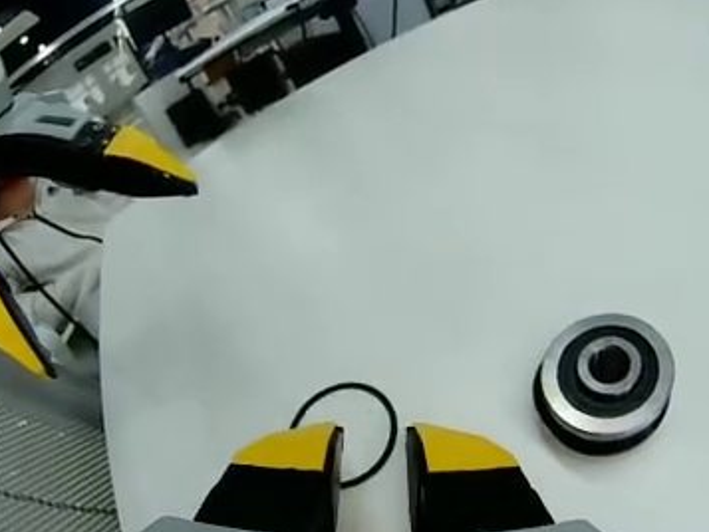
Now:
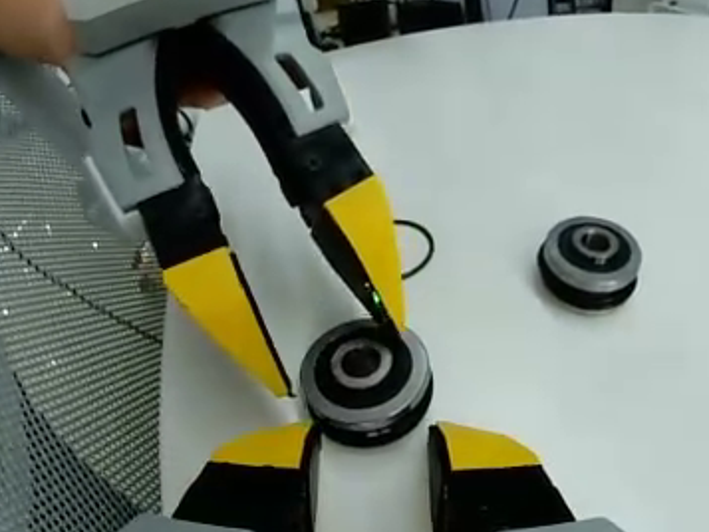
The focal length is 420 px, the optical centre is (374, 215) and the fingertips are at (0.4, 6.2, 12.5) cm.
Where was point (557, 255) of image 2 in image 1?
[564, 398]
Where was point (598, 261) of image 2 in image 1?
[617, 398]
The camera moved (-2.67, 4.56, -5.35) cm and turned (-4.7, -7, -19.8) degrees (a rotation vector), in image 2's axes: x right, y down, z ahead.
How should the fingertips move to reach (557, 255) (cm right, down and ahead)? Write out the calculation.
In image 1: (564, 398)
Lens distortion: too large to triangulate
Depth ≈ 15.1 cm
Right of the camera ≈ 7.0 cm
Down from the camera ≈ 1.5 cm
From the fingertips = (right, down, depth) - fingertips = (7.0, 1.5, 15.1) - (0.4, 6.2, 12.5) = (6.6, -4.7, 2.6) cm
Between the fingers? no
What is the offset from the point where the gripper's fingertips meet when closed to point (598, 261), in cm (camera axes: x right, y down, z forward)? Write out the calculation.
In image 1: (617, 398)
Lens distortion: too large to triangulate
Depth ≈ 14.4 cm
Right of the camera ≈ 8.6 cm
Down from the camera ≈ 1.7 cm
From the fingertips = (right, down, depth) - fingertips = (8.6, 1.7, 14.4) - (0.4, 6.2, 12.5) = (8.2, -4.5, 1.9) cm
Between the fingers? no
